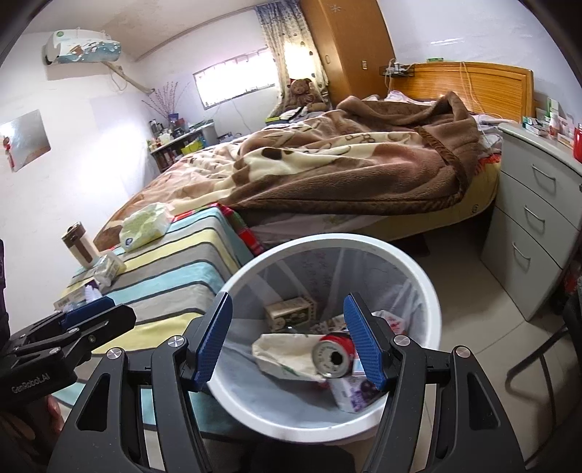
Less than 20 centimetres between the lens and point (x=195, y=298)?
A: Yes
B: No
Answer: B
Looking at this photo, what's the depth of point (x=242, y=106)?
A: 155.6 centimetres
B: 228.0 centimetres
Answer: B
Calculate the distance from the small brown patterned box at (x=291, y=312) to the red soda can at (x=333, y=355).
A: 9.4 centimetres
B: 5.1 centimetres
Answer: A
Taking depth into account, what's the distance between point (x=226, y=152) and the crumpled cream paper bag at (x=284, y=351)?
A: 30.0 centimetres
B: 123.8 centimetres
C: 251.3 centimetres
D: 61.0 centimetres
Answer: B
What distance is there between point (x=263, y=87) and point (x=195, y=298)?
A: 743.1 centimetres
B: 374.7 centimetres
C: 527.7 centimetres
D: 266.1 centimetres
Answer: D
Give me the direct distance from point (x=242, y=106) to point (x=227, y=407).
A: 1025.0 centimetres
B: 535.0 centimetres
C: 279.2 centimetres
D: 1963.8 centimetres
Answer: C
Taking 200 centimetres as the threshold, is point (x=226, y=152) beyond it from the camera?
A: Yes
B: No
Answer: B
how far away is the red soda can at (x=333, y=355) from the camera in this shot
A: 10.4 centimetres
B: 21.5 centimetres
Answer: B
